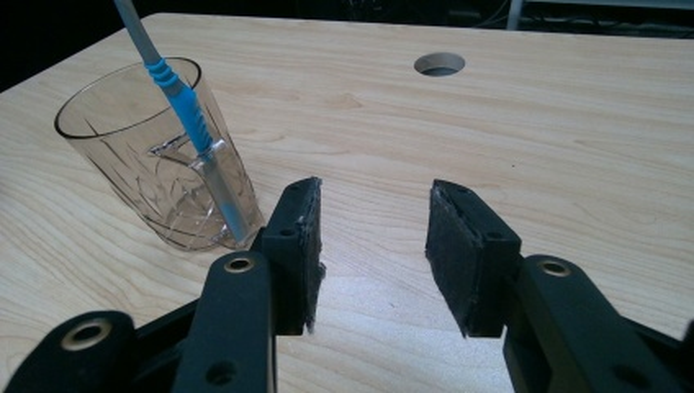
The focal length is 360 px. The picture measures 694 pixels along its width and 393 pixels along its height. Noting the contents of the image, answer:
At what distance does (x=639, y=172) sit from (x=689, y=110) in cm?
8.6

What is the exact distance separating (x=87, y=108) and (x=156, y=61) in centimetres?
10.1

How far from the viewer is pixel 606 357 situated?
4.9 centimetres

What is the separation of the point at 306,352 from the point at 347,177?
0.13 metres

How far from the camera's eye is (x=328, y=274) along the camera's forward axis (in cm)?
21.0

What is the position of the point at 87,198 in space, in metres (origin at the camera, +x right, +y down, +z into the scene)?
(-0.217, 0.002, 0.296)

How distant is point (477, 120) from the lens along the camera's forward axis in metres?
0.29

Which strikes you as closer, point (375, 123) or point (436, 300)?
point (436, 300)

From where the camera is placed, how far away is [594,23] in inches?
64.61

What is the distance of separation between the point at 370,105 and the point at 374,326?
8.10 inches

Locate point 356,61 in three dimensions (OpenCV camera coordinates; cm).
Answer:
(1.1, -14.7, 38.9)

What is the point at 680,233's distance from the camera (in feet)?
0.63

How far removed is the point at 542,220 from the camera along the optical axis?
213 millimetres

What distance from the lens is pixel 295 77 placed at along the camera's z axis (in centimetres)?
38.5

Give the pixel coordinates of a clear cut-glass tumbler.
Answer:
(154,154)

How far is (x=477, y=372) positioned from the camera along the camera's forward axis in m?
0.16

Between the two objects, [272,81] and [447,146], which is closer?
[447,146]

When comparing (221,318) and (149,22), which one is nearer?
(221,318)
